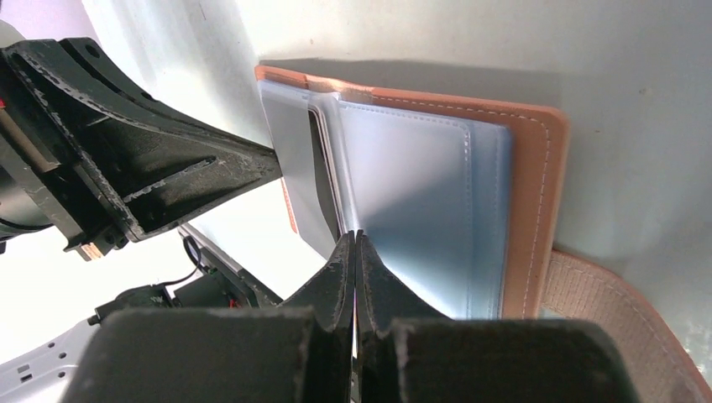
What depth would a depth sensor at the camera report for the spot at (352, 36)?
0.13 meters
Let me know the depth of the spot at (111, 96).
0.17 meters
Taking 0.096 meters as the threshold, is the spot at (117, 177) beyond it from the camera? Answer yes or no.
yes
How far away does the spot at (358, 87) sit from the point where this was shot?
0.13 meters
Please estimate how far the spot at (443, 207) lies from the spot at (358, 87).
0.05 meters
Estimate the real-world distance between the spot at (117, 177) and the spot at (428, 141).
0.16 meters
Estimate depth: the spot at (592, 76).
0.08 meters
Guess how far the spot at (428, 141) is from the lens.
0.11 meters
